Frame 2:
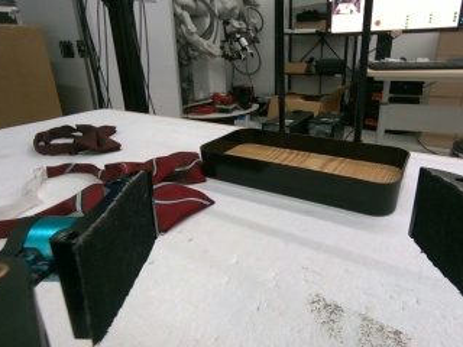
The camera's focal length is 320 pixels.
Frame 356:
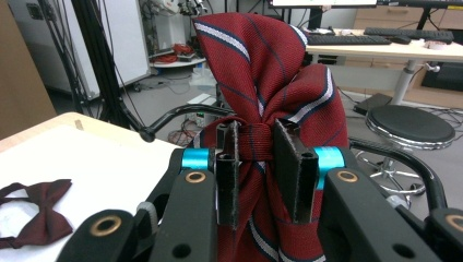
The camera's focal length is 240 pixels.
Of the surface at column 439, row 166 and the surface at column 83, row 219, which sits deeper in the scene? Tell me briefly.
I'd go with the surface at column 439, row 166.
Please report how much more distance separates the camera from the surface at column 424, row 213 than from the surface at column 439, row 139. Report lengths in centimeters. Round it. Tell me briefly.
The gap is 21 cm.
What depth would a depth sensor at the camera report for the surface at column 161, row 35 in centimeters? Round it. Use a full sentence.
The camera is 281 cm from the surface at column 161, row 35.
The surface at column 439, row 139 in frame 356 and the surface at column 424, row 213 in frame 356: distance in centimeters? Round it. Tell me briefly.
~42 cm
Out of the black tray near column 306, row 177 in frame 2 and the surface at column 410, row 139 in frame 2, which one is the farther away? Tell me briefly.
The surface at column 410, row 139 in frame 2, I'd say.
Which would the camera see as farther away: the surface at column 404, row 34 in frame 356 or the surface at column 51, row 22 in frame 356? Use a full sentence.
My answer is the surface at column 404, row 34 in frame 356.
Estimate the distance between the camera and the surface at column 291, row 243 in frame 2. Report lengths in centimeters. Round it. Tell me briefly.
I'd estimate 22 cm.
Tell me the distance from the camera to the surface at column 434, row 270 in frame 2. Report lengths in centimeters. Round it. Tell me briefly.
19 cm from the camera.
